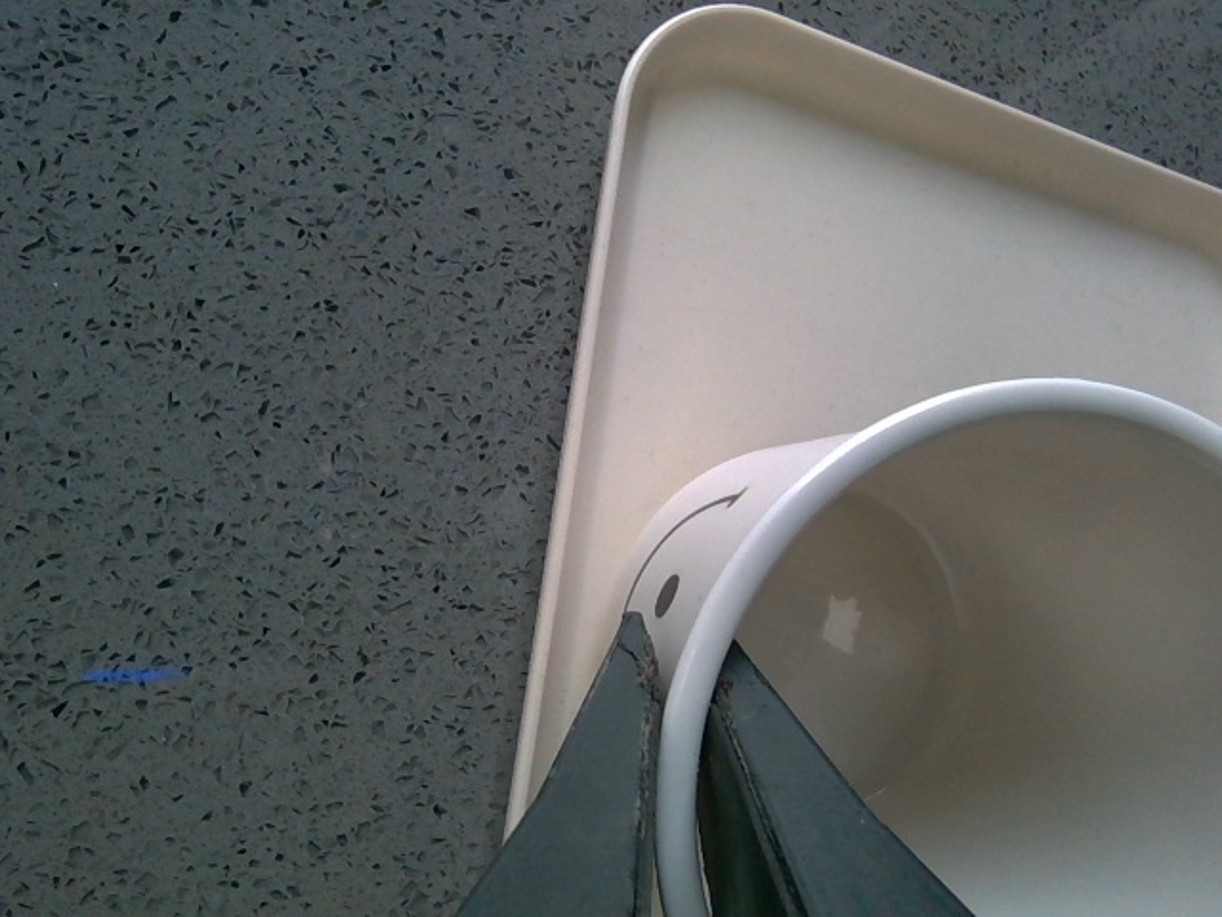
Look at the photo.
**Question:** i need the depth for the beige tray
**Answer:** about 0.188 metres

